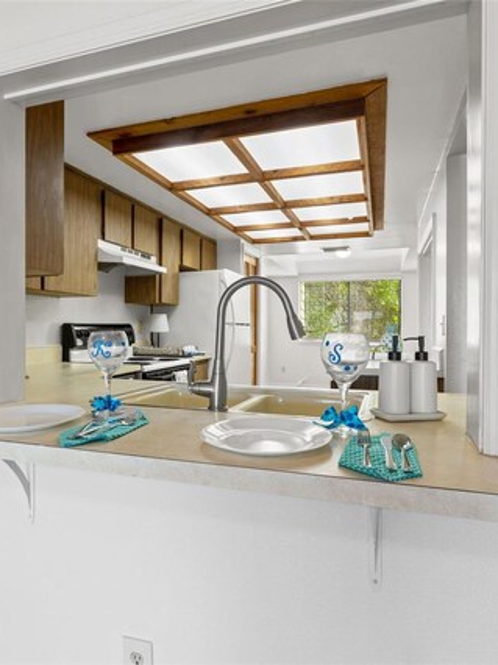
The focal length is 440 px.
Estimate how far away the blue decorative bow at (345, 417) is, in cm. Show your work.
Opposite edges: (319, 422), (363, 422)
Physical span ~ 9.5 cm
Span in the image = 363 - 319 = 44 px
Distance = focal length * physical span / span in the image = 440 * 9.5 / 44 = 95.0 cm
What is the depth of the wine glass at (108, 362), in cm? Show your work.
Opposite edges: (108, 330), (108, 418)
Physical span ~ 23.3 cm
Span in the image = 418 - 330 = 88 px
Distance = focal length * physical span / span in the image = 440 * 23.3 / 88 = 116.5 cm
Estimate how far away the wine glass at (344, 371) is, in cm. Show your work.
Opposite edges: (345, 332), (345, 431)
Physical span ~ 23.3 cm
Span in the image = 431 - 332 = 99 px
Distance = focal length * physical span / span in the image = 440 * 23.3 / 99 = 103.6 cm
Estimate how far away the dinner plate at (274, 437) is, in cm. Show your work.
Opposite edges: (200, 435), (332, 435)
Physical span ~ 27.4 cm
Span in the image = 332 - 200 = 132 px
Distance = focal length * physical span / span in the image = 440 * 27.4 / 132 = 91.3 cm
